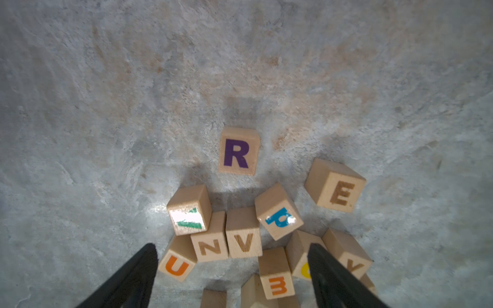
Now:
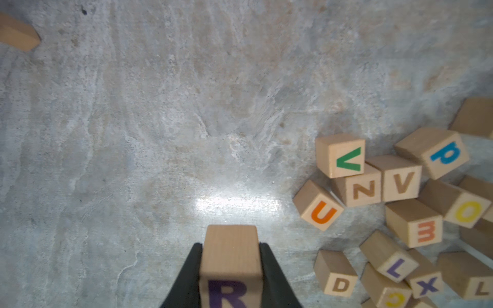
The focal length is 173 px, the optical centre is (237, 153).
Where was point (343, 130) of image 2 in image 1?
[204, 183]
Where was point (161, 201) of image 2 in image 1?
[42, 241]
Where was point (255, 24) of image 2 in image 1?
[97, 81]
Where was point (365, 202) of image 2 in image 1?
[214, 258]
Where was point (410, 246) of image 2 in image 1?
[266, 297]
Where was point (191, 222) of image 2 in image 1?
[75, 260]
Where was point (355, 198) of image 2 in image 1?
[203, 254]
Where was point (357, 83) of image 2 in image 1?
[208, 140]
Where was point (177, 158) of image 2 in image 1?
[48, 202]
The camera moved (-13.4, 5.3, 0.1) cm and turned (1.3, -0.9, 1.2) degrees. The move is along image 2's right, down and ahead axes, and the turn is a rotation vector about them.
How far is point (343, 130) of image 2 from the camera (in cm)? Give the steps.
Match in image 1: (204, 183)
Lens distortion: small
With the camera's turn undone = (204, 183) rotated by (-1.3, 0.9, -1.2) degrees = (207, 188)
Parallax in x = 207 − 343 = -136 px
Pixels from centre = 207 − 237 = -30 px
Depth = (focal length × move right − pixels from centre × move ahead) / parallax = (173 × (-13.4) − (-30) × 0.1) / (-136) = (-2318.2 − (-3)) / (-136) = -2315.2 / (-136) = 17.0 cm
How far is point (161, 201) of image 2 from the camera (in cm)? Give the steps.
Match in image 1: (42, 241)
Lens distortion: small, but non-square pixels can throw off triangulation
Depth by eye ≈ 20.2 cm
